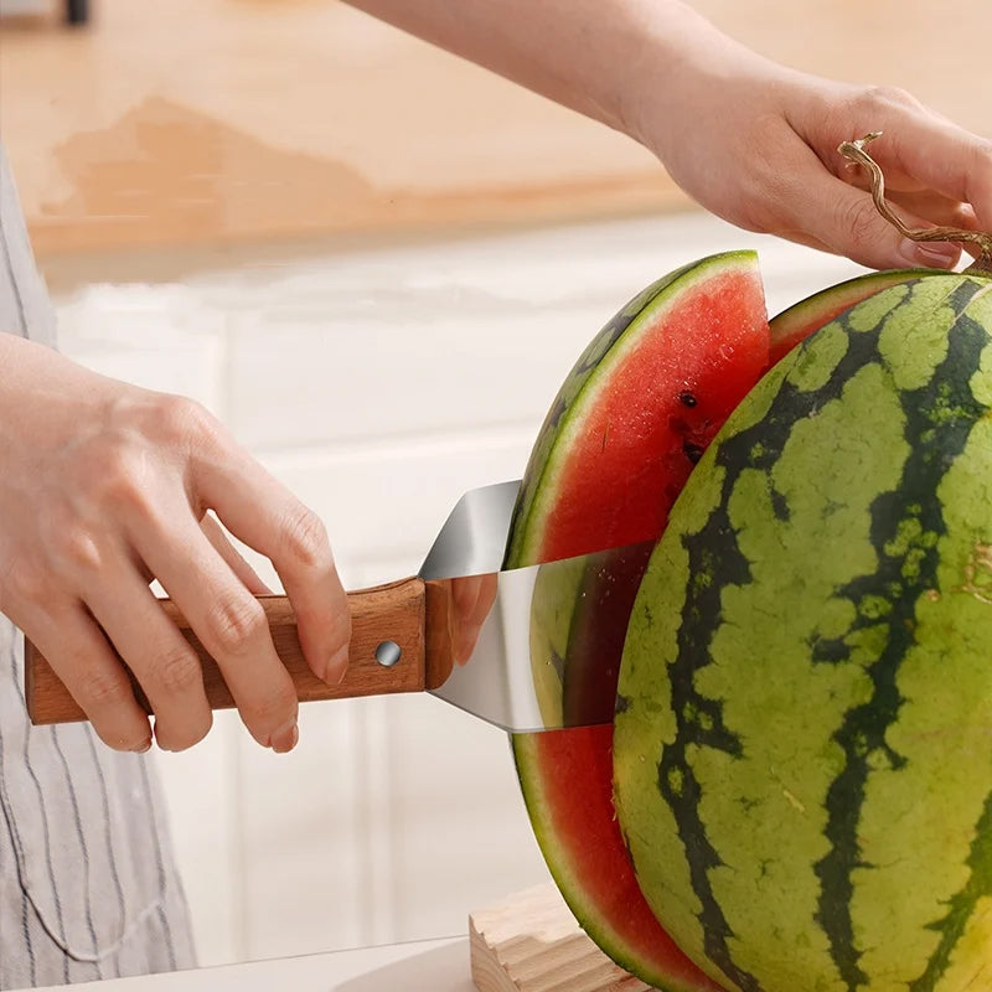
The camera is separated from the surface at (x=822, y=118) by 796 millimeters.
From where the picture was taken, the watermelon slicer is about 668 millimeters away.
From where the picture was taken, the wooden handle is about 670 millimeters away.
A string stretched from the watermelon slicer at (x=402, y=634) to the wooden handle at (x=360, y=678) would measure 19 millimeters.
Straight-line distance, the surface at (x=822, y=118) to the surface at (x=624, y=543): 196 millimeters.
